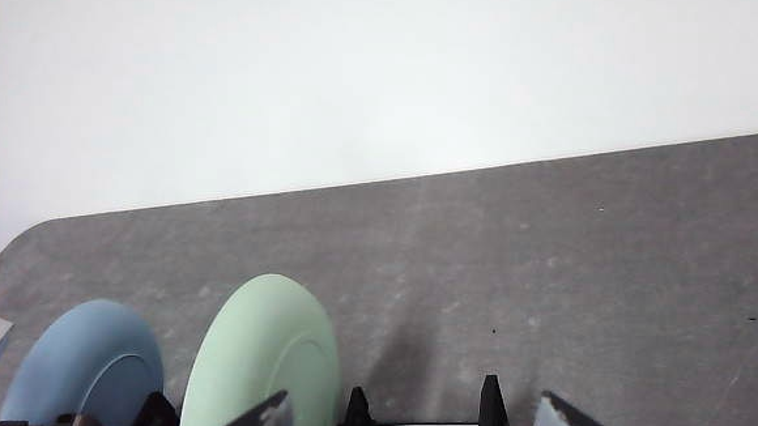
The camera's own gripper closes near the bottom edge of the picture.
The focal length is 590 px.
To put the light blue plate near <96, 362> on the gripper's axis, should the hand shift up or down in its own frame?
down

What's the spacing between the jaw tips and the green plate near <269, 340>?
24.5 centimetres

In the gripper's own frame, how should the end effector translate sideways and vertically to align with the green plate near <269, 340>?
8.9 centimetres left and 8.6 centimetres down

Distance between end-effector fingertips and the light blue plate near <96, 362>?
38.0 centimetres

